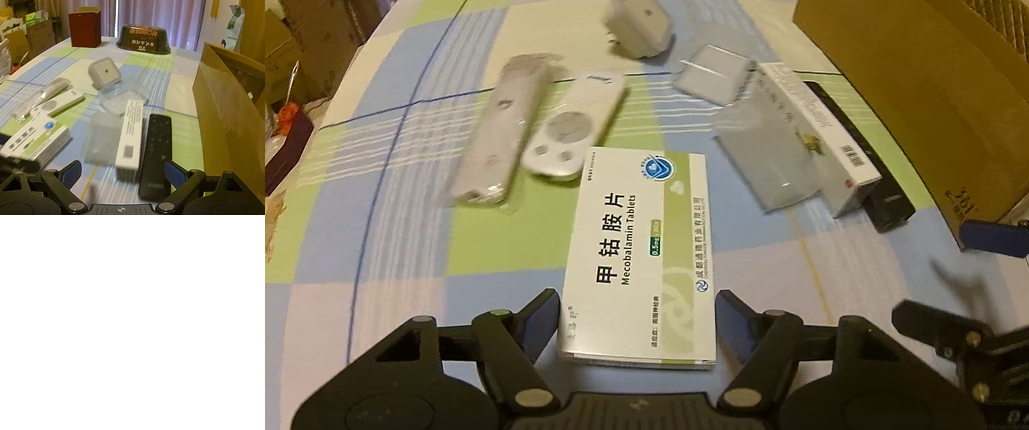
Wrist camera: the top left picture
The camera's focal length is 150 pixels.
The black remote located at (156,154) is at a depth of 7.9 inches.
The spot at pixel (231,131) is at a depth of 5.8 inches.
The spot at pixel (12,141) is at a depth of 6.7 inches.
The spot at pixel (94,24) is at a depth of 19.6 inches.
The spot at pixel (172,52) is at a depth of 22.7 inches.
The spot at pixel (169,143) is at a depth of 8.6 inches.
